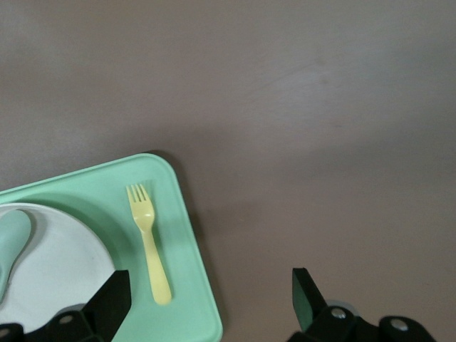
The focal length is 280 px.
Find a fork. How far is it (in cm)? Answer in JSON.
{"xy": [141, 206], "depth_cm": 32.3}
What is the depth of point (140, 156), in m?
0.307
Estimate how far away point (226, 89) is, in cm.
30.4
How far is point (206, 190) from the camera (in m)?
0.325
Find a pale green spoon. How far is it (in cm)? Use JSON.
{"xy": [15, 222], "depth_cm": 30.5}
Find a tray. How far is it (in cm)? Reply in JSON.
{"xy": [90, 194], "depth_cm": 32.1}
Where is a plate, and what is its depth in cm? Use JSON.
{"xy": [64, 263], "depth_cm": 33.4}
